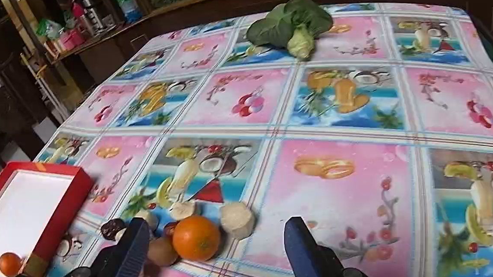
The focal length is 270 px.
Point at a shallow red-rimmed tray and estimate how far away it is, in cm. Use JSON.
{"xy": [30, 205], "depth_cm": 32.8}
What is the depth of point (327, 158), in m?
0.222
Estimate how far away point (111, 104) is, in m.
0.483
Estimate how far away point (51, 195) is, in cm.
32.5
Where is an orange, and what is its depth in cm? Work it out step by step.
Pixel: (195, 236)
Edges: (172, 238), (220, 238)
Apparent size = 220 - 172 = 48 px
Physical size: about 3.5 cm
Depth = focal length * physical size / apparent size = 270 * 3.5 / 48 = 19.7 cm
